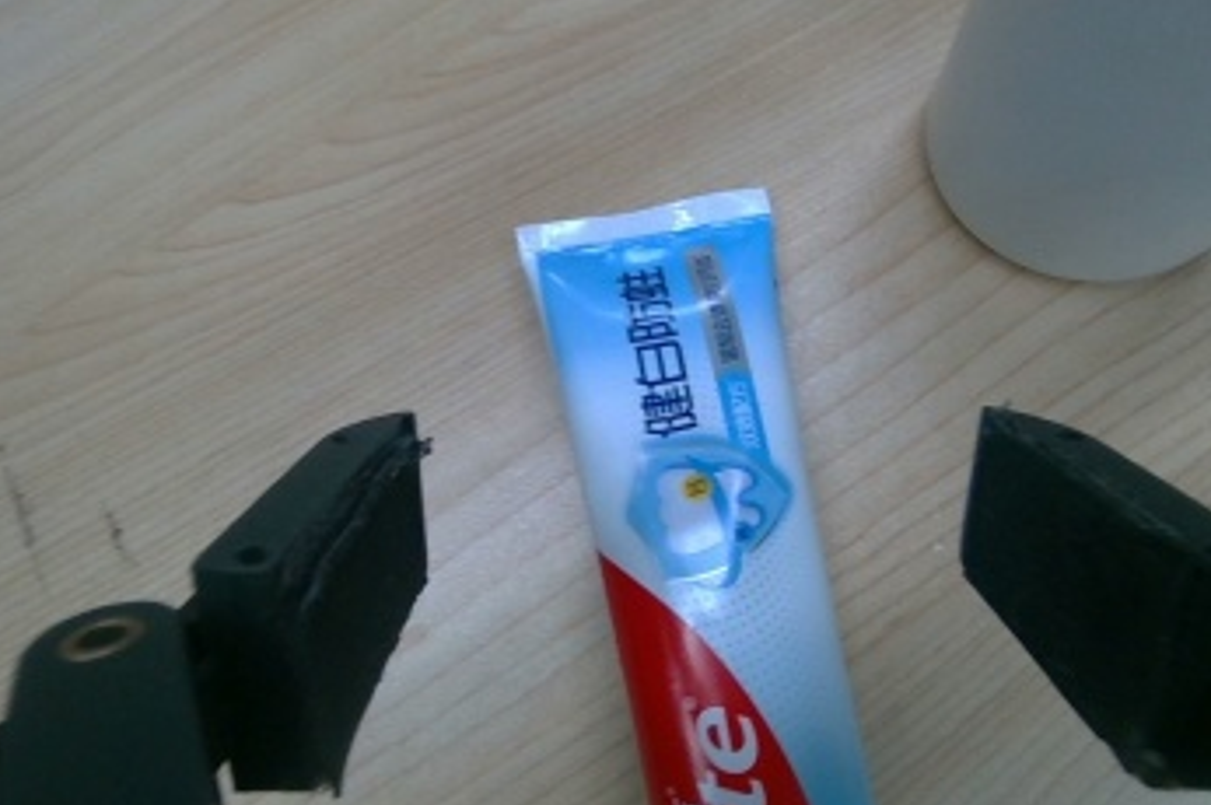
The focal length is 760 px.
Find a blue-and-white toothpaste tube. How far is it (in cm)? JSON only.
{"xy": [656, 278], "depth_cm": 16.7}
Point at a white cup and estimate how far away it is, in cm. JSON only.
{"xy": [1142, 113], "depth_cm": 11.4}
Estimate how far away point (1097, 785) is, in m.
0.147
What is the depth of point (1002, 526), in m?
0.092
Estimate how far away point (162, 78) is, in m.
0.212
